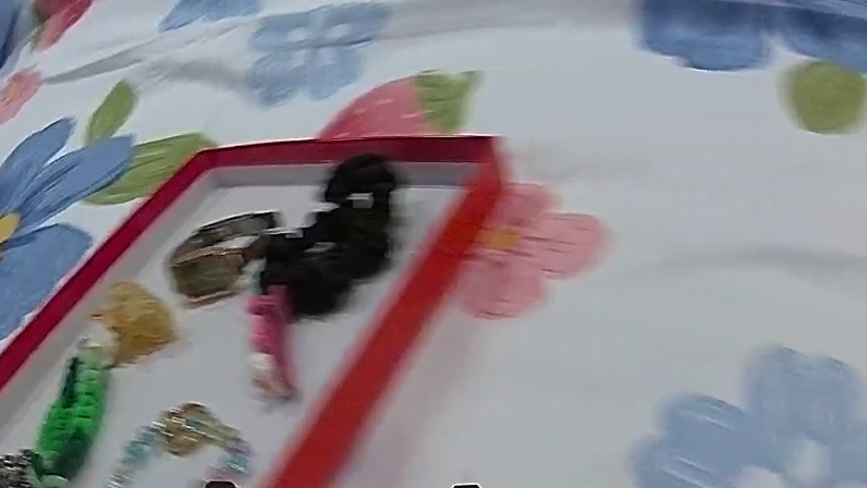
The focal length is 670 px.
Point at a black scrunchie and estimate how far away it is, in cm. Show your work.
Position in the image: (342, 246)
Edges: (286, 293), (397, 179)
Apparent span = √((397 - 286)² + (293 - 179)²) = 159 px
True span ≈ 7.3 cm
Distance from the camera = focal length · true span / apparent span = 670 · 7.3 / 159 = 30.8 cm
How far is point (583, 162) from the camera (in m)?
0.29
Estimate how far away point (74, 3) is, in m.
0.65
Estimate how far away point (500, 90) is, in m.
0.35
